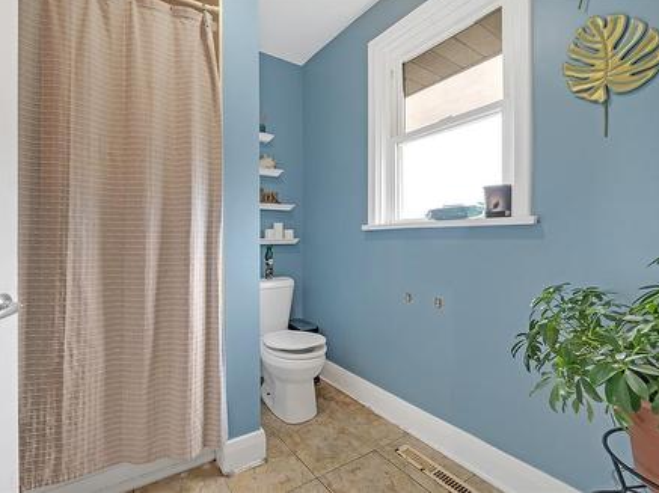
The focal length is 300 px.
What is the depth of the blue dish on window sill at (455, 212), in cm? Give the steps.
Edges: (426, 214), (484, 210)
Physical size: about 28.9 cm
Apparent size = sqrt((484 - 426)^2 + (214 - 210)^2) = 58 px
Distance = focal length * physical size / apparent size = 300 * 28.9 / 58 = 149.5 cm
